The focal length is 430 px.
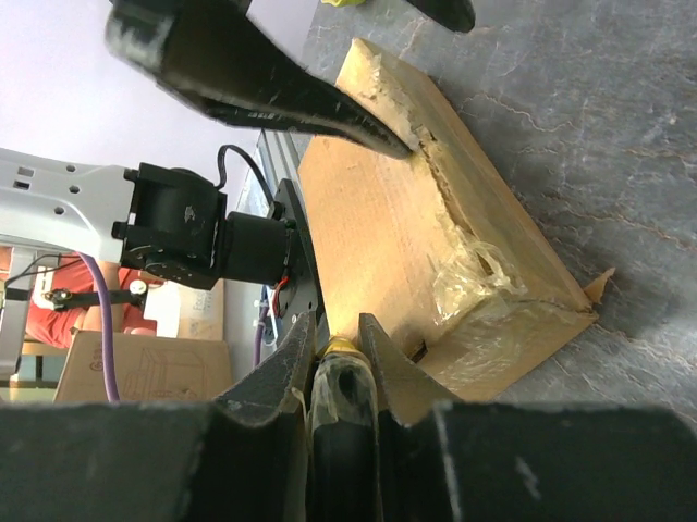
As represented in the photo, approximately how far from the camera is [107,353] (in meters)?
0.323

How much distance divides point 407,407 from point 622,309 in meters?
0.095

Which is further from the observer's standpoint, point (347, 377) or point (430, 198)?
point (430, 198)

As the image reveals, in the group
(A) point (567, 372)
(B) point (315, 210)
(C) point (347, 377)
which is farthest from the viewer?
(B) point (315, 210)

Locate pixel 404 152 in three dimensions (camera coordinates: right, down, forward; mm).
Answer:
(23, -42, 165)

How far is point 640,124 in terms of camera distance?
5.37 inches

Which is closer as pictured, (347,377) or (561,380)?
(347,377)

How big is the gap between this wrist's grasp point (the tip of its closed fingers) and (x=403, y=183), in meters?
0.060

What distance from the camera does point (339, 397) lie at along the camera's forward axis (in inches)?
3.42

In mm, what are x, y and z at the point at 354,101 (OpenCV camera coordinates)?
(3, -54, 142)

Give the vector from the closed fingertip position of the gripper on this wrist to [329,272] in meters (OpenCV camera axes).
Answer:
(-0.007, -0.016, 0.064)

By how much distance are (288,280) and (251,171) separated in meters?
0.328

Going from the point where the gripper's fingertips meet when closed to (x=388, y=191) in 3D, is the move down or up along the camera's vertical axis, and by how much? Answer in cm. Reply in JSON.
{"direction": "up", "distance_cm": 5.0}

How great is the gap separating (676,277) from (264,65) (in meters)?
0.128

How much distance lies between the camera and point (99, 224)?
0.303 meters

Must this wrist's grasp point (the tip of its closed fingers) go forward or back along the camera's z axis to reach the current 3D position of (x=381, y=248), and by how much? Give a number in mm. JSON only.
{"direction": "forward", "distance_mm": 23}

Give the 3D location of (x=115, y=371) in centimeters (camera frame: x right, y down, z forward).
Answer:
(-25.6, 12.1, 46.9)

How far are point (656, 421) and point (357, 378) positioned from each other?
0.063 m

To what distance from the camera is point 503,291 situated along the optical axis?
4.57 inches

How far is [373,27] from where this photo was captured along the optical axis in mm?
338

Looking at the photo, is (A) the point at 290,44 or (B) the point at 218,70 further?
(A) the point at 290,44

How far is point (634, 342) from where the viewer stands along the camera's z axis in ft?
0.419

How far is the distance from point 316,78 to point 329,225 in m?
0.103

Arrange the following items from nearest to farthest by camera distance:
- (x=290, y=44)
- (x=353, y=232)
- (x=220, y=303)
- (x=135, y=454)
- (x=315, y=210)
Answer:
(x=135, y=454) → (x=353, y=232) → (x=315, y=210) → (x=290, y=44) → (x=220, y=303)

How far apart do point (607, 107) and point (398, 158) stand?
0.075 meters

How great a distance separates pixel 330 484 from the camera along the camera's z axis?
0.249ft

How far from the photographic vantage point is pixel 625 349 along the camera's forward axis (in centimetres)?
12.9
